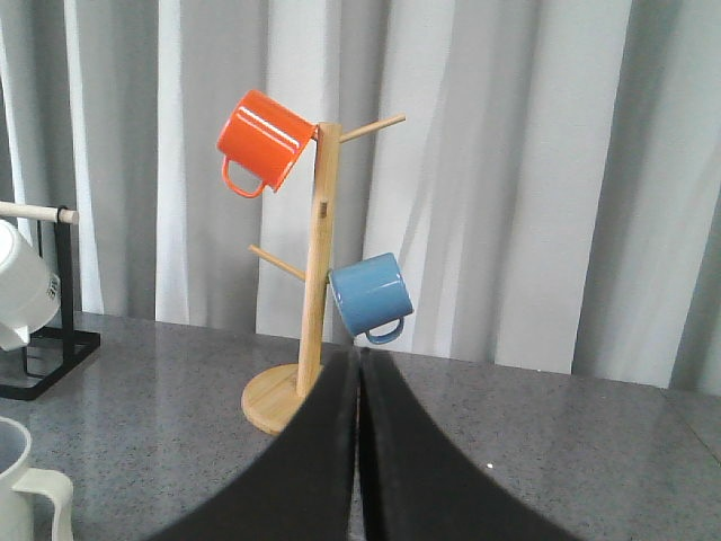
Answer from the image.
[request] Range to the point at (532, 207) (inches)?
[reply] 25
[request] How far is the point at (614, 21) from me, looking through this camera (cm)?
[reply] 58
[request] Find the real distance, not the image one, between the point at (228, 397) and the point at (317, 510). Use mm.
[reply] 547
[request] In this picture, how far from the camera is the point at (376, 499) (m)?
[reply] 0.07
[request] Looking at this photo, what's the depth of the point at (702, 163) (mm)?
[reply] 608
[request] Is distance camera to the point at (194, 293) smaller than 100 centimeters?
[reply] Yep
